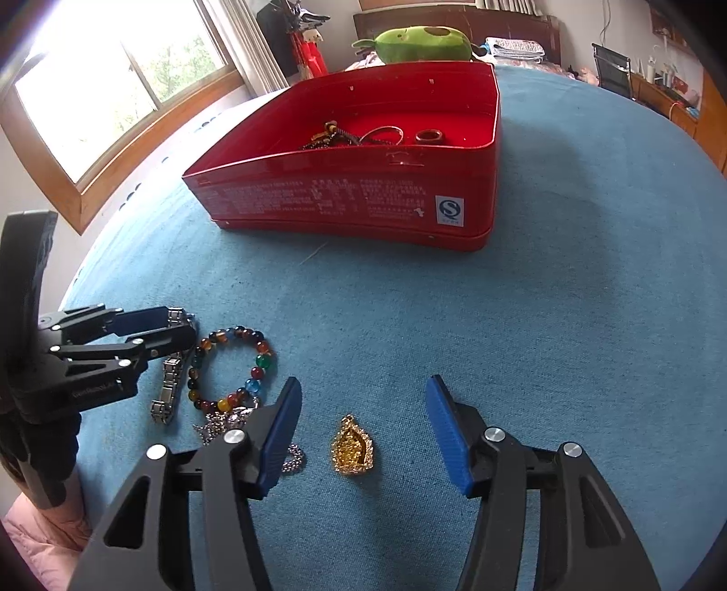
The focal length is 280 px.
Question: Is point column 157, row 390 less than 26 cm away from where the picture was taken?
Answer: Yes

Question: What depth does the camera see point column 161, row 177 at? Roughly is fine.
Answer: It's roughly 45 cm from the lens.

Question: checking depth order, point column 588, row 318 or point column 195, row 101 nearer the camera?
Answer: The closer one is point column 588, row 318.

